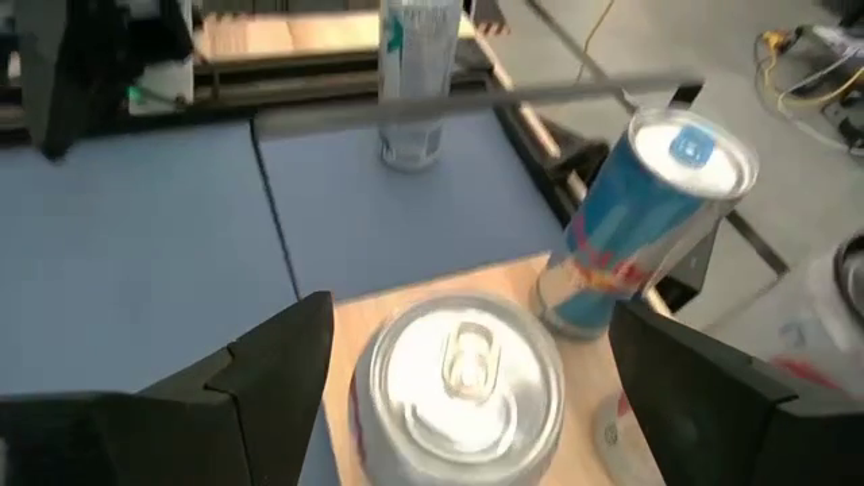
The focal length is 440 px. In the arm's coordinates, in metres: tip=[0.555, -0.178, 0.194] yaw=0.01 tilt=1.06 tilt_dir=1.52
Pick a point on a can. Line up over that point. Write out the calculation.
Can: pixel (456, 392)
Where the gripper would land: (468, 354)
Error right in the picture ≈ -0.003 m
Error up in the picture ≈ -0.011 m
Picture right, in the arm's axes = (cos(yaw), sin(yaw)) = (cos(0.01), sin(0.01)) = (1.000, 0.010)
Picture up, in the arm's axes = (-sin(yaw), cos(yaw)) = (-0.010, 1.000)
Move = error right × picture right + error up × picture up = -0.003 × (1.000, 0.010) + (-0.011) × (-0.010, 1.000) = (-0.003, -0.011) m
Target = tip + move = (0.555, -0.178) + (-0.003, -0.011) = (0.552, -0.189) m
Length of the move = √((-0.003)² + (-0.011)²) = 0.011 m
Lined up to begin with (within 0.02 m)? 0.011 < 0.02, so yes
